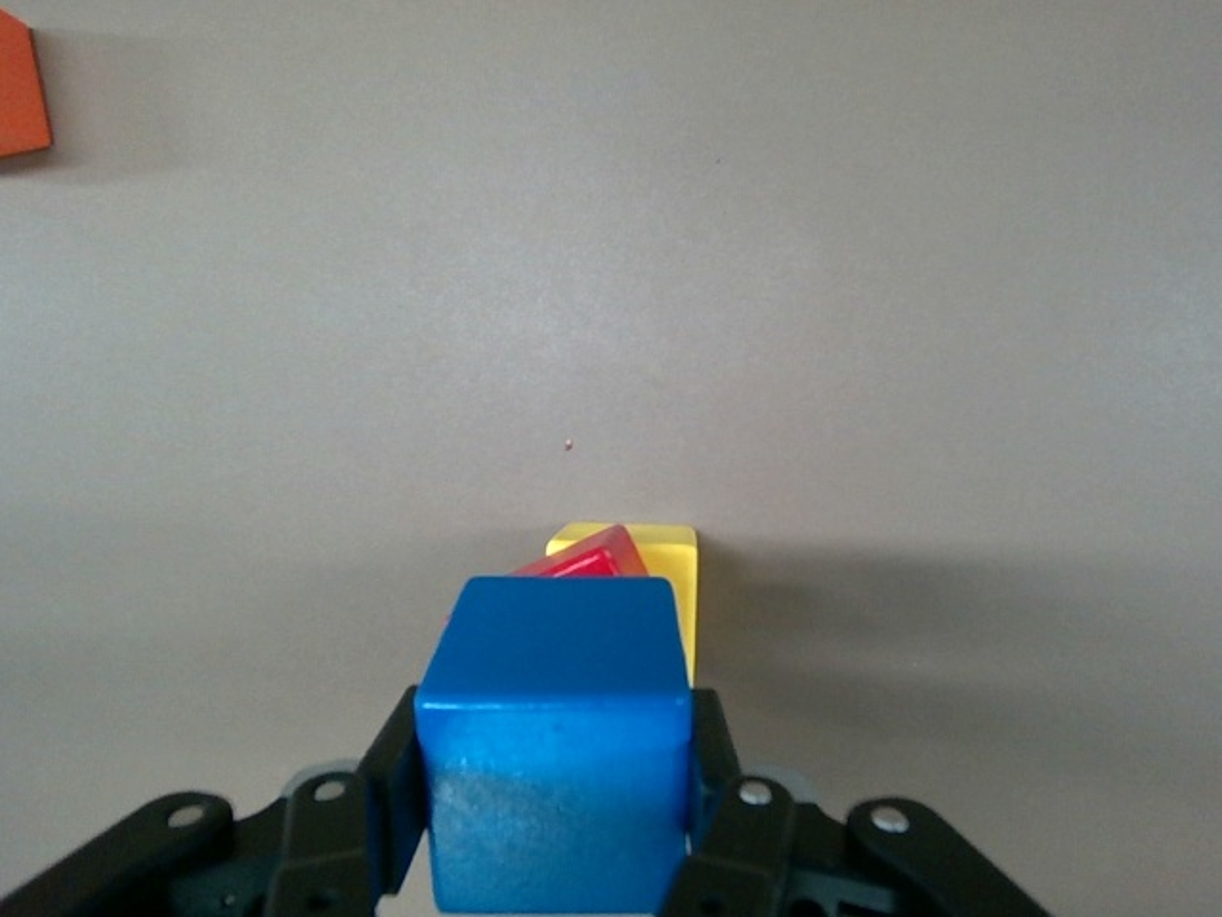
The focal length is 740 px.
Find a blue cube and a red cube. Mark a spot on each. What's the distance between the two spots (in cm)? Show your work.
Blue cube: at (556, 736), depth ≈ 13.6 cm
Red cube: at (583, 558), depth ≈ 21.3 cm
Gap in the image plane ≈ 2.3 cm
Depth gap = 21.3 − 13.6 = 7.7 cm
Straight-line distance = √(gap in the image plane² + depth gap²) = √(2.3² + 7.7²) = 8.0 cm
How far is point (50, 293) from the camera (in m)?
0.303
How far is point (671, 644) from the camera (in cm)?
15.5
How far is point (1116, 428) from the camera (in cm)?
26.9
